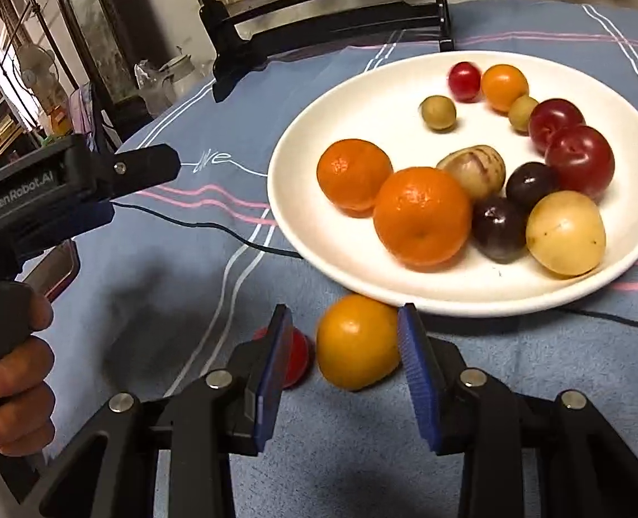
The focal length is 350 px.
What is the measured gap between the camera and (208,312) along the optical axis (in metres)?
0.21

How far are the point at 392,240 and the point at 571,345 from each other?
0.10 metres

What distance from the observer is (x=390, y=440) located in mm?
128

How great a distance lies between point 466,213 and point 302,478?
137mm

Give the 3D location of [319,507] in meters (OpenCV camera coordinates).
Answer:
(-0.002, 0.105, 0.117)

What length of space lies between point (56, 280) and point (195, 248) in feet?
0.69

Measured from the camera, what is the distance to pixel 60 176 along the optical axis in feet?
0.30

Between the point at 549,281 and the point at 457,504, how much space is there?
4.06 inches

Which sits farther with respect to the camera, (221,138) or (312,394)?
(221,138)

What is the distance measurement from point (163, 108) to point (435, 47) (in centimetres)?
90.3

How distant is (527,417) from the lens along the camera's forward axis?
6.5 cm

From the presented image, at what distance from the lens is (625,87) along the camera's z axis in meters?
0.18

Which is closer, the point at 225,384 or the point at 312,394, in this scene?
the point at 225,384

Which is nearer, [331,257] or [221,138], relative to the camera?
[331,257]

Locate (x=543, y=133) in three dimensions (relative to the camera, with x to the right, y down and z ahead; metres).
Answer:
(0.135, -0.074, 0.164)

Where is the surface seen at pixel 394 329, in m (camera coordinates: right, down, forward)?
(0.029, 0.028, 0.130)

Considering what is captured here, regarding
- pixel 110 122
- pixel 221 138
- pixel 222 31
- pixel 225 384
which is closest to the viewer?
pixel 225 384

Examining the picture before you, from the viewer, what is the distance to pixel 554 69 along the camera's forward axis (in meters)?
0.20

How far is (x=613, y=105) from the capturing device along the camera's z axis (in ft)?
0.51

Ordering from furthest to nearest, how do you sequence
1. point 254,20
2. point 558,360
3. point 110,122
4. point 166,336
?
point 110,122, point 254,20, point 166,336, point 558,360

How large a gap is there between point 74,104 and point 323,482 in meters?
2.20

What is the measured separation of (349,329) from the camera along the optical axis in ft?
0.43

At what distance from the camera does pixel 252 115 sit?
37.3 cm
